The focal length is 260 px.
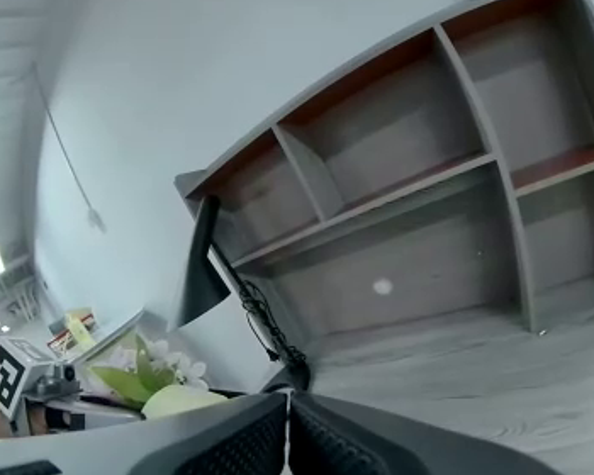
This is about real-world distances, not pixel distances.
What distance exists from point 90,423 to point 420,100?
2.270 ft

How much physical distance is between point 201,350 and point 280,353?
840 millimetres

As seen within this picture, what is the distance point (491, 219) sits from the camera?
0.458 meters

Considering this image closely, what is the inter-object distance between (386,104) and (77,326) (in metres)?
1.998

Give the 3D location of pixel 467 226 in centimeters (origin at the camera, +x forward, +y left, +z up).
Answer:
(48.7, -35.9, 3.0)

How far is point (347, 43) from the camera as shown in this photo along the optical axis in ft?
1.559

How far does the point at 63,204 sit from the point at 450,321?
2330 millimetres

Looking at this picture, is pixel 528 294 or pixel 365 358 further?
pixel 365 358

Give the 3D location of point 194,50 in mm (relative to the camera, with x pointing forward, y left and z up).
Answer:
(641, 292, 553)

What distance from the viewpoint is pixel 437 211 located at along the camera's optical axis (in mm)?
508

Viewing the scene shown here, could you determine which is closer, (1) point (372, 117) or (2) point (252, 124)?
(1) point (372, 117)

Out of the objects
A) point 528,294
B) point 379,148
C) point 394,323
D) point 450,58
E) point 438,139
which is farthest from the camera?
point 394,323

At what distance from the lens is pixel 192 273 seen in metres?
0.490

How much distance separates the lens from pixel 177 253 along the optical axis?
3.269ft

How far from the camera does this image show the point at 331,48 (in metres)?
0.492

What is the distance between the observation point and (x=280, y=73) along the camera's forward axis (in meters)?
0.562

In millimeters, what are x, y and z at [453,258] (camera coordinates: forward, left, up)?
(522, -352, -41)

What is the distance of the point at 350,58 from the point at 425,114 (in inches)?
7.57

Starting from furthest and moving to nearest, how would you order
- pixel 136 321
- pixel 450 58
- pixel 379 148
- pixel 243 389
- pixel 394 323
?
pixel 243 389 → pixel 136 321 → pixel 394 323 → pixel 379 148 → pixel 450 58

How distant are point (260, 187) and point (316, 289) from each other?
0.322 metres

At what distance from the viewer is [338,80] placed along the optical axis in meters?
0.402

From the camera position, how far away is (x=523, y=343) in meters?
0.357

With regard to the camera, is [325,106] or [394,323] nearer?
[325,106]
